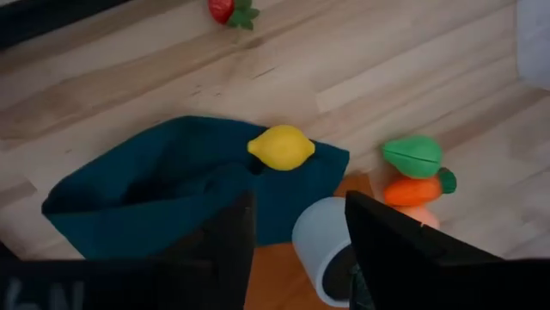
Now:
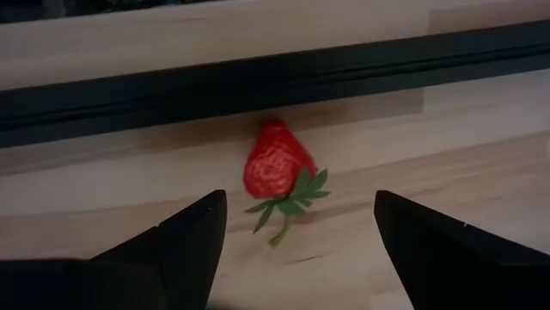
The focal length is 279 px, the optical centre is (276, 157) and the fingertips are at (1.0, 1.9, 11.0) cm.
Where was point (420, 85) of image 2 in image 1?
out of view
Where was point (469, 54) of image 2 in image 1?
out of view
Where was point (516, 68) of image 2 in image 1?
out of view
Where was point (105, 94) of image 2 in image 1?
out of view
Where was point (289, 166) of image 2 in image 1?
out of view
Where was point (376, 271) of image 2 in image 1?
[316, 75]
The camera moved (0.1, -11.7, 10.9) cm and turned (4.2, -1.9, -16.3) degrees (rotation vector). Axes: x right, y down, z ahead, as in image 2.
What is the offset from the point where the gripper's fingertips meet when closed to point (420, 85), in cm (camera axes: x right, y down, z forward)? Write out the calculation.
Same point in image 1: out of view, so can't triangulate
Depth by eye ≈ 12.1 cm
Right of the camera = (x − centre x) × depth / focal length = (420 − 276) × 12.1 / 279 = 6.2 cm
Down from the camera = (y − centre y) × depth / focal length = (85 − 157) × 12.1 / 279 = -3.1 cm
From the fingertips = (right, down, depth) − fingertips = (6.2, -3.1, 12.1) − (1.0, 1.9, 11.0) = (5.2, -5.0, 1.1) cm
Would closing now pinch that exact spot? no
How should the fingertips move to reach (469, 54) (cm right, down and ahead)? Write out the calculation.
Same point in image 1: out of view, so can't triangulate
Depth by eye ≈ 11.9 cm
Right of the camera = (x − centre x) × depth / focal length = (469 − 276) × 11.9 / 279 = 8.2 cm
Down from the camera = (y − centre y) × depth / focal length = (54 − 157) × 11.9 / 279 = -4.4 cm
From the fingertips = (right, down, depth) − fingertips = (8.2, -4.4, 11.9) − (1.0, 1.9, 11.0) = (7.2, -6.3, 0.9) cm
Would closing now pinch that exact spot? no
